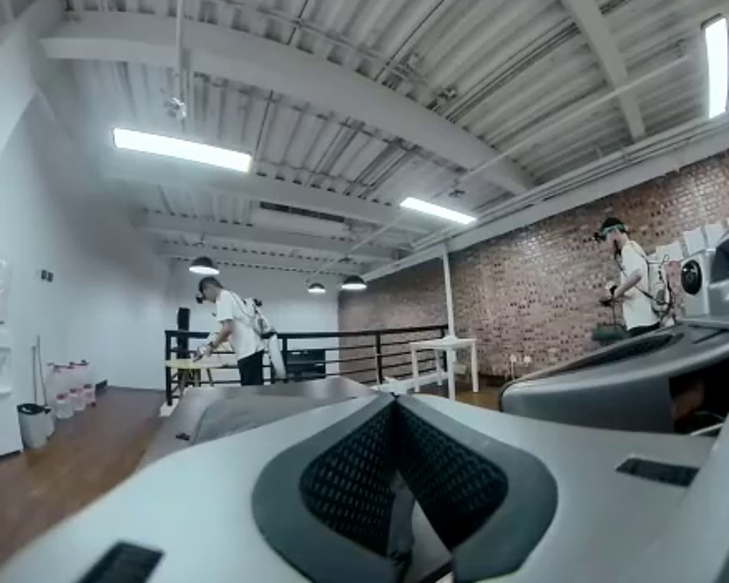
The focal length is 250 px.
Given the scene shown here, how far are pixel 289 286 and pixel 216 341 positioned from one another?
4346 mm

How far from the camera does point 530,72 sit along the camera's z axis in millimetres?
1414

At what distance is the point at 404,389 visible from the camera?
136.22 inches

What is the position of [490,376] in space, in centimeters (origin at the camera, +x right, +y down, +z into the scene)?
(219.1, 155.3, 400.9)

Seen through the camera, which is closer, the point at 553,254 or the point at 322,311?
the point at 553,254

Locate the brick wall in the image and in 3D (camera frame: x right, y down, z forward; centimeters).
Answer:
(577, 273), at (297.0, -19.3, 277.1)

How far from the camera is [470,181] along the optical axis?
3.348 m

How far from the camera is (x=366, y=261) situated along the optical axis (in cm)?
654.4

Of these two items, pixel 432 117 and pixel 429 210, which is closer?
pixel 432 117

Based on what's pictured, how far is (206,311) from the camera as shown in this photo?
5.875 meters

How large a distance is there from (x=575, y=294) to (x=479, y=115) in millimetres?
2740

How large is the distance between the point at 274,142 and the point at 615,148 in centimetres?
450.8

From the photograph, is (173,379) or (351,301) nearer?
(173,379)

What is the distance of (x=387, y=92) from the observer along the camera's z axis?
5.909 ft

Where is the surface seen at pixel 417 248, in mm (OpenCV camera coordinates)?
(1178, -962, 5397)

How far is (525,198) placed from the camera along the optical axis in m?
3.096

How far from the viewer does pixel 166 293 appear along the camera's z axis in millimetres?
5469

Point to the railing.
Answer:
[314,341]

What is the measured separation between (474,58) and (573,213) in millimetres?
2684
